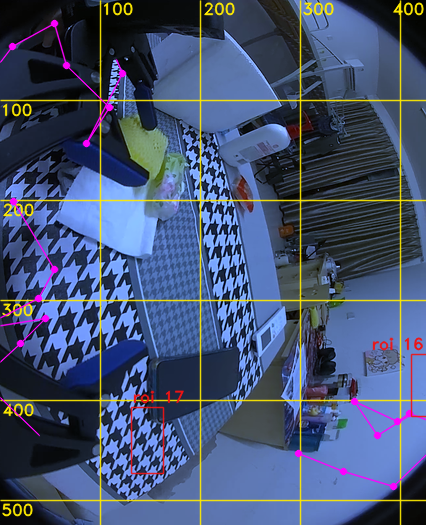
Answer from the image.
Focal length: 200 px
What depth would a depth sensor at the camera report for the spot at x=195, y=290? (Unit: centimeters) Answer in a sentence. Seen from the camera, the spot at x=195, y=290 lies at a depth of 25.2cm.
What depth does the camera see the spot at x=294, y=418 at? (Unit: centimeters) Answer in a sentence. The spot at x=294, y=418 lies at roughly 57.9cm from the camera.
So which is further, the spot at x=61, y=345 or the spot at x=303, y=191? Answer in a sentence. Of the pair the spot at x=61, y=345 and the spot at x=303, y=191, the one farther out is the spot at x=303, y=191.
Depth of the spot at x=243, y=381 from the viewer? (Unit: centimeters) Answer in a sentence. Measured from the camera, the spot at x=243, y=381 is 31.1cm away.
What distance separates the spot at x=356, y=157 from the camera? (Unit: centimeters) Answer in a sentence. The camera is separated from the spot at x=356, y=157 by 245.9cm.
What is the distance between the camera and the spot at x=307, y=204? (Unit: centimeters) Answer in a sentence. Relative to the camera, the spot at x=307, y=204 sits at a depth of 325.3cm.
